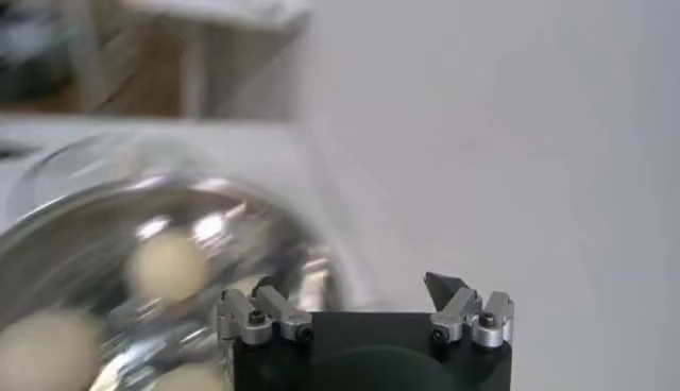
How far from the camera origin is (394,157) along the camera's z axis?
602mm

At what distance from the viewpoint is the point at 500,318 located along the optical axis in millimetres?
152

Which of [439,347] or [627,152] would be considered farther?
[627,152]

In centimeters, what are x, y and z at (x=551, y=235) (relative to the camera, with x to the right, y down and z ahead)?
(21.4, 3.7, 36.1)

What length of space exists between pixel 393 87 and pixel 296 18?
1.529 feet

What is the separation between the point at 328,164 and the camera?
74.4 cm

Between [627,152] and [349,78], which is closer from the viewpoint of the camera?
[627,152]

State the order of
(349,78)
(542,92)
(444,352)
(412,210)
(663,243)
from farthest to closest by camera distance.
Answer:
(349,78) → (412,210) → (542,92) → (663,243) → (444,352)

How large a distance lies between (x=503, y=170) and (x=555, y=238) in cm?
9.5

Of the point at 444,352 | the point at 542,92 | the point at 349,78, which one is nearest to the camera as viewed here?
the point at 444,352

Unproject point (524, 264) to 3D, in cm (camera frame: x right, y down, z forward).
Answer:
(20.2, 7.2, 39.3)

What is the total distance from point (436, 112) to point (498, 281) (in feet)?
0.810

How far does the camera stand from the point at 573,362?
1.148ft

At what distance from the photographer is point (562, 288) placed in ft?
1.163

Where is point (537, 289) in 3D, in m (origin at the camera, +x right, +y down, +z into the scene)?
(0.210, 0.098, 0.380)

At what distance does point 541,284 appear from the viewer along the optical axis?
37.6 centimetres

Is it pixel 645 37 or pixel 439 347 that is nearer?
pixel 439 347

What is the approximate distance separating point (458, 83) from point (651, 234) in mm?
268

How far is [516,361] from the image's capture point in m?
0.409

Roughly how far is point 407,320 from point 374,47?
23.08 inches

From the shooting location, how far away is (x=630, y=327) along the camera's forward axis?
31.3 centimetres

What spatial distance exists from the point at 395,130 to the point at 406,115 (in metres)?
0.034

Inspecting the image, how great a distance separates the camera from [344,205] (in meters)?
0.678
